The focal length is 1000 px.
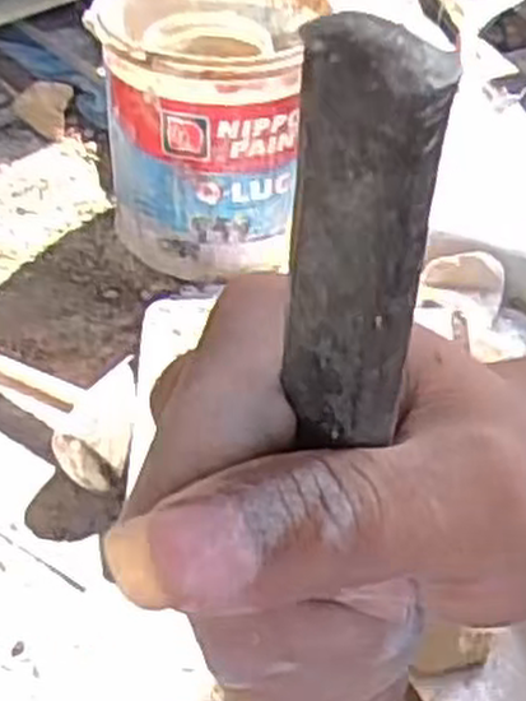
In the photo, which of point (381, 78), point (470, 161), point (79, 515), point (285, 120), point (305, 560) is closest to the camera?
point (381, 78)

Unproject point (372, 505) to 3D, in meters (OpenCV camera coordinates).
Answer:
(0.017, 0.023, 0.149)

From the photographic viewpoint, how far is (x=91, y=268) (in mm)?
826

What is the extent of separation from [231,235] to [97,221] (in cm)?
14.7

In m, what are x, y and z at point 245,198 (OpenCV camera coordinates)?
(-0.013, -0.114, 0.756)

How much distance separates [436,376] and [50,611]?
1.568 ft

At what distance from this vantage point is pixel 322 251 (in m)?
0.144

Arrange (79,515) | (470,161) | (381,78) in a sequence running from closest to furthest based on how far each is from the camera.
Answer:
1. (381,78)
2. (79,515)
3. (470,161)

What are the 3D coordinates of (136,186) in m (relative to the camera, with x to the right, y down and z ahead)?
(-0.097, -0.126, 0.780)

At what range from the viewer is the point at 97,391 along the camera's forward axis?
66.4 cm

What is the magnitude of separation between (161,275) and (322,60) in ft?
2.266

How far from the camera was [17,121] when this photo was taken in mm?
962

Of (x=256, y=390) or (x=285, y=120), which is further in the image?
(x=285, y=120)

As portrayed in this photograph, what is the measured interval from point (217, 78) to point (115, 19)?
13.5 centimetres

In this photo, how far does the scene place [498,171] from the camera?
0.982 m

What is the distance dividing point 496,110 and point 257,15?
0.301 metres

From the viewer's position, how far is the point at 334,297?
0.147 m

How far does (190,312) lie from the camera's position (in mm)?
670

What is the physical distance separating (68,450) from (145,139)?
0.242m

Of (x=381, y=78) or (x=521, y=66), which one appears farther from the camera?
(x=521, y=66)

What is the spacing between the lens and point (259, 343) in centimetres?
16.9

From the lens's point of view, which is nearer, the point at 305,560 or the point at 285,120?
the point at 305,560

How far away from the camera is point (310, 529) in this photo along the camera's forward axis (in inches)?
5.76
